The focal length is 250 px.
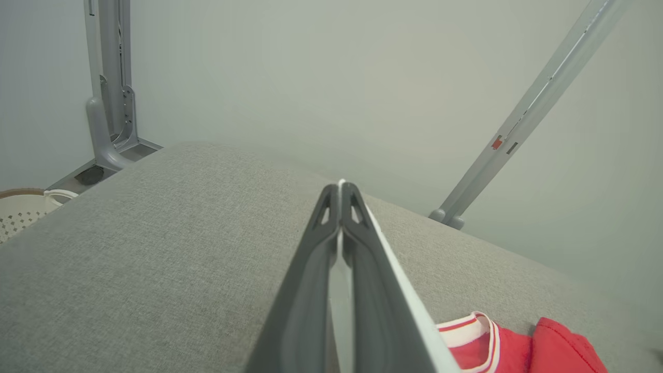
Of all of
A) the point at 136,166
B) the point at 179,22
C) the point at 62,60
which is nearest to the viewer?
the point at 136,166

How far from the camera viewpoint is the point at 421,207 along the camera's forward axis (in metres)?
0.769

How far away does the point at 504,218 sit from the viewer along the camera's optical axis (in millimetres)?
750

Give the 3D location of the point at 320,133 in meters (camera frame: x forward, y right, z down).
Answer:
(0.696, -0.027, -0.124)

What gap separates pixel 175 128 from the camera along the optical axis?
0.749 meters

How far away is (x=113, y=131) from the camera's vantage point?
71.7cm

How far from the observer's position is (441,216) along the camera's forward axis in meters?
0.766

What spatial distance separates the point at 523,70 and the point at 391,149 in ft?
1.138

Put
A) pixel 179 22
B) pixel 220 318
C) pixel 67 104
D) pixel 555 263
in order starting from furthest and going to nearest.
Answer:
pixel 555 263
pixel 179 22
pixel 67 104
pixel 220 318

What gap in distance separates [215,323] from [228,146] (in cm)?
30.9

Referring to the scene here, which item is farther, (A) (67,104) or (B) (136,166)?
(A) (67,104)

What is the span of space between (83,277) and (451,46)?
27.64 inches

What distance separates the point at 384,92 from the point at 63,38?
678 millimetres

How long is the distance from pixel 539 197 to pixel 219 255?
0.836 m

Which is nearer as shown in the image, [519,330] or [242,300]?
[242,300]

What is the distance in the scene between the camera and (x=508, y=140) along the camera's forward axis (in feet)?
2.095

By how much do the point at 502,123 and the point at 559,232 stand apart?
42.6 cm

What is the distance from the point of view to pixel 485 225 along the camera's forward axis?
0.771 metres

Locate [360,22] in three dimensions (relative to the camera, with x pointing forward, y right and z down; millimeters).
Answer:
(557, 66, -348)

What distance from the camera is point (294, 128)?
699mm

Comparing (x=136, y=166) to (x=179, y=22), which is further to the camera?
(x=179, y=22)

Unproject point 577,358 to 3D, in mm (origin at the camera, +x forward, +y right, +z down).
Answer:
(250, 264, 193)

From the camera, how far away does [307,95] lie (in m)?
0.650
